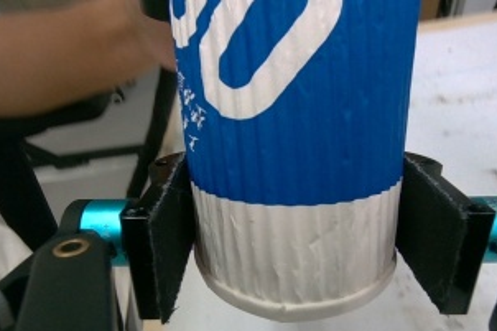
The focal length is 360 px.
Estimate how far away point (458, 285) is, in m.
0.078
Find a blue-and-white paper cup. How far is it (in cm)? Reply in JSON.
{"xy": [295, 66], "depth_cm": 6.6}
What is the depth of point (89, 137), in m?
1.614
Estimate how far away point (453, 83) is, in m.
0.392
